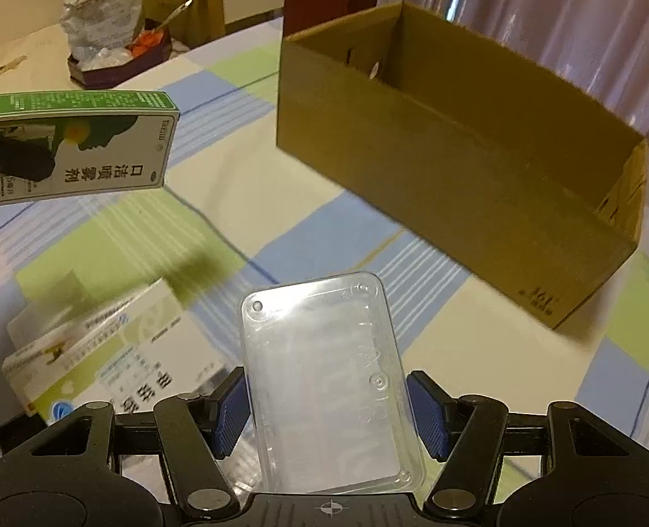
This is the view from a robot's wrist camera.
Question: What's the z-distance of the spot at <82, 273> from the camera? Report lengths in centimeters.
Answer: approx. 31.7 centimeters

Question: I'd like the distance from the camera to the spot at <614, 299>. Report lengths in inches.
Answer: approx. 14.5 inches

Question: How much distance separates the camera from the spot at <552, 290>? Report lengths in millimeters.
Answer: approx. 310 millimeters

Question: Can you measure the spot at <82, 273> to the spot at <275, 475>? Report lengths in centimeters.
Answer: approx. 28.9 centimeters

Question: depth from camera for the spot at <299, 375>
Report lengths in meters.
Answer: approx. 0.121 meters

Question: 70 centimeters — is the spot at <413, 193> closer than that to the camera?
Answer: yes

